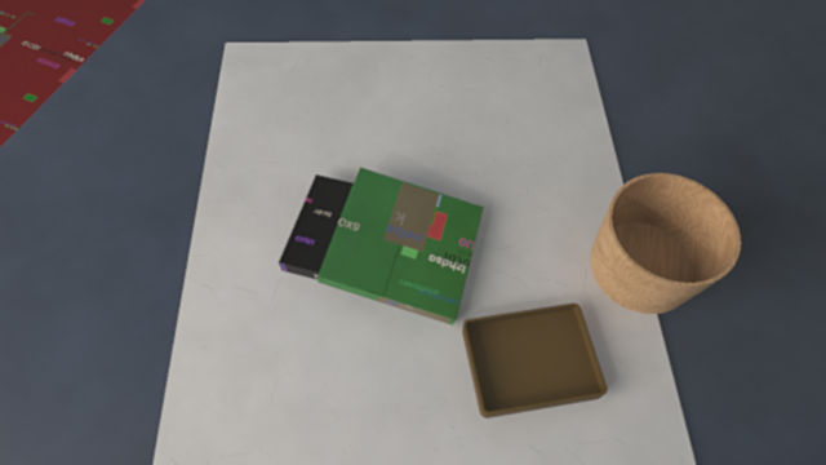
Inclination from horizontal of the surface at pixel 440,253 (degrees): 9
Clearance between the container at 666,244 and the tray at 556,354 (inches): 0.9
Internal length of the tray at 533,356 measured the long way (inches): 2.8
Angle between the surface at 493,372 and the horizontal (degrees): 0
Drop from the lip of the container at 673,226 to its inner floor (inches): 1.9
